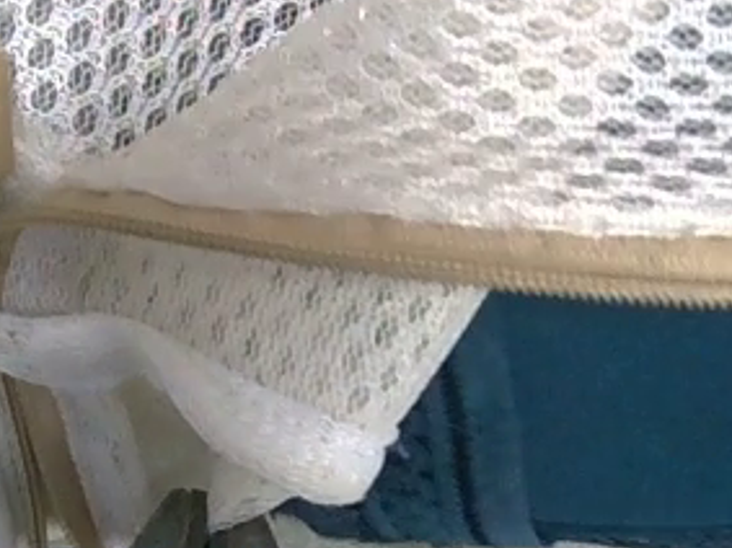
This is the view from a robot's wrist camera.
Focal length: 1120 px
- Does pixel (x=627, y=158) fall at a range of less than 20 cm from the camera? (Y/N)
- Y.
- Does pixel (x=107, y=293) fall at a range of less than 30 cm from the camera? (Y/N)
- Y.
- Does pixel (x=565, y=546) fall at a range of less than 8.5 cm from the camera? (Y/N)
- N.
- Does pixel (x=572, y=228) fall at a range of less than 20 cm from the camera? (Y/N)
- Y.
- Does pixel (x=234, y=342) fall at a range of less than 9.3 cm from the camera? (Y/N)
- N.
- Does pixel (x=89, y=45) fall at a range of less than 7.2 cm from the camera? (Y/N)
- N.
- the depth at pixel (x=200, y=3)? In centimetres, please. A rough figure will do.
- I'd say 13 cm.
